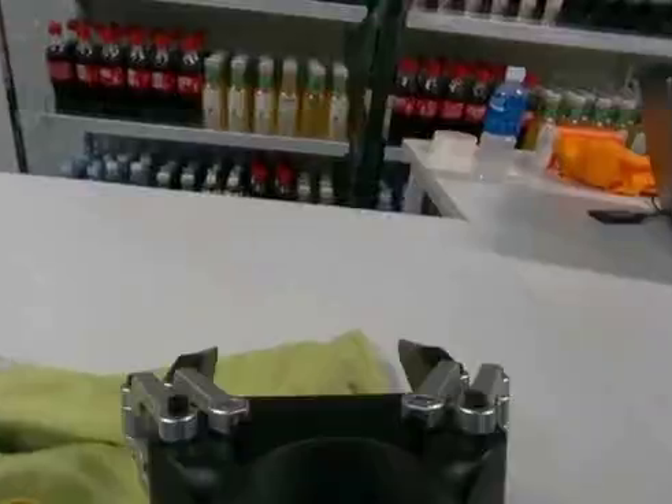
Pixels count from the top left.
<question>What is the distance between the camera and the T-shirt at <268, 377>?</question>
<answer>12.6 in</answer>
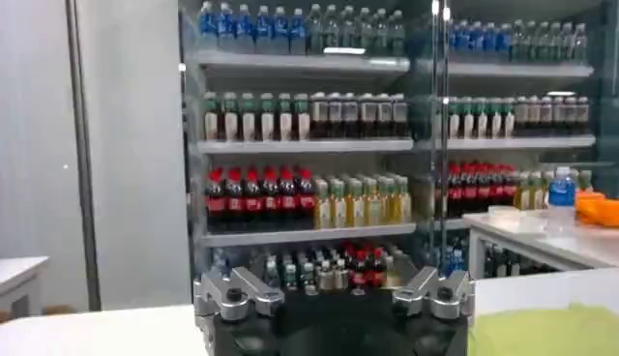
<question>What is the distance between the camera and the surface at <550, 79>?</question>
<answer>62.7 in</answer>
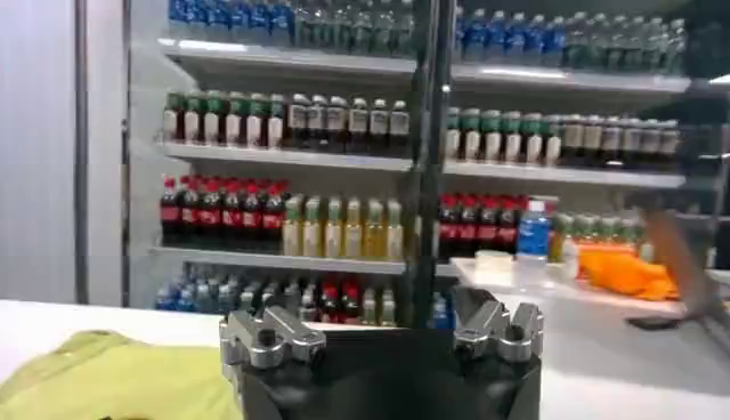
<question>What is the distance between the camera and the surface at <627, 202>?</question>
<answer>66.1 in</answer>
